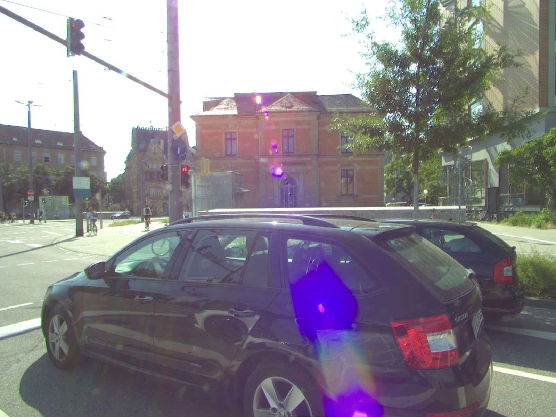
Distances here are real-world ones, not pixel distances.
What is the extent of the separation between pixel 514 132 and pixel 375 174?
1179 inches

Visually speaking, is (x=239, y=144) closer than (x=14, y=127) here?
Yes

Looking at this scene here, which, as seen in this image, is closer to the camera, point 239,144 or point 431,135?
point 431,135

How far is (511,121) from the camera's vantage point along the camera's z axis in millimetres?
6261

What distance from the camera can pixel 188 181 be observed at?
39.4 ft

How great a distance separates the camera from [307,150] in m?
35.4

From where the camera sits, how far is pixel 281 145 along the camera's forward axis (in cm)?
3560

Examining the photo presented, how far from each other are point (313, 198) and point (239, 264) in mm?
31339

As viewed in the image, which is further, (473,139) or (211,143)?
(211,143)

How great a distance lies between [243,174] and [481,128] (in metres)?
24.5

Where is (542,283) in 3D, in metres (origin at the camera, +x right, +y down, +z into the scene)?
(4.64, 1.26, 5.74)

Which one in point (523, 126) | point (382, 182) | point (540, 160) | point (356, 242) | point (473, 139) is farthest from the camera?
point (382, 182)

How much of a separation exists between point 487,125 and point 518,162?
1992cm

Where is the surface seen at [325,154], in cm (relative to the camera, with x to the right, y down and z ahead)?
(507, -542, 3588)

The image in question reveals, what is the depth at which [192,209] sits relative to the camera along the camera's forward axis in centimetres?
2801

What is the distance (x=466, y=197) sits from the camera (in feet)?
99.6

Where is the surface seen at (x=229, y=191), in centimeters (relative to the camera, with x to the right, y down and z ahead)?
(-381, -126, 2747)

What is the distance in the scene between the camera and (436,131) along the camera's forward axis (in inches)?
251

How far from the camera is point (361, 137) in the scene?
7.98 meters

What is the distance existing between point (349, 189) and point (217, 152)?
16.0 meters

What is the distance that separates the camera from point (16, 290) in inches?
283

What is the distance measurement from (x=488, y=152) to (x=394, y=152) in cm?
2794

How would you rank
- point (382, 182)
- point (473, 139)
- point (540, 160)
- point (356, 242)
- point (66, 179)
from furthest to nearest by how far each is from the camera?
1. point (66, 179)
2. point (382, 182)
3. point (540, 160)
4. point (473, 139)
5. point (356, 242)
